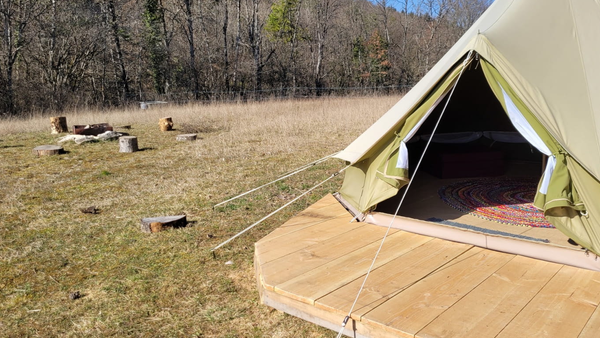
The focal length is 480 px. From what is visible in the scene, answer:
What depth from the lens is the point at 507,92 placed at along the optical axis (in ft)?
9.62

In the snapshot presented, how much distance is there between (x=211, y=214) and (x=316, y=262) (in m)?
1.76

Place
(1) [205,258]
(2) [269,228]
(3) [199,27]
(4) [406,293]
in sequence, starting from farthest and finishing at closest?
(3) [199,27] → (2) [269,228] → (1) [205,258] → (4) [406,293]

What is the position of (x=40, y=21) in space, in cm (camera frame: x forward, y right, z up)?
(1378, -737, 418)

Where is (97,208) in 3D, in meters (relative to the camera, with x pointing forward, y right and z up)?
(4.69, -1.94, -0.38)

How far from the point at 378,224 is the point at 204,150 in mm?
4576

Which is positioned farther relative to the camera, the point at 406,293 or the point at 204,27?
the point at 204,27

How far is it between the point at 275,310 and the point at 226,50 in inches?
624

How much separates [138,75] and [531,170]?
46.2 feet

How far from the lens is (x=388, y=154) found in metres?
3.28

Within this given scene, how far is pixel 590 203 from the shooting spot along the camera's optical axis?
8.59ft

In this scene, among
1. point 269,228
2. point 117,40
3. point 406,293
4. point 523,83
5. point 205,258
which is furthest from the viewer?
point 117,40

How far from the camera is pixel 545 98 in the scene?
110 inches

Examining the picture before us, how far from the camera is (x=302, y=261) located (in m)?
2.87

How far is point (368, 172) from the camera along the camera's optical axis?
351 cm

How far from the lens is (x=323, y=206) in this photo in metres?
4.07

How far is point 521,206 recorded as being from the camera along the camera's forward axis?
3.88m

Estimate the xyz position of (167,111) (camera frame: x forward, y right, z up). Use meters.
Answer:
(12.83, -3.50, 1.53)

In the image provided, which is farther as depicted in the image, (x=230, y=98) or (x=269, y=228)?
(x=230, y=98)

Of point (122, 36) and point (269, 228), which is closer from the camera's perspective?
point (269, 228)

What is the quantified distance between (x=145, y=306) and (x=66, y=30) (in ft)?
45.4

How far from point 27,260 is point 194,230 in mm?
1190

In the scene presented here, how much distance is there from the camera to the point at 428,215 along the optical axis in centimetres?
369
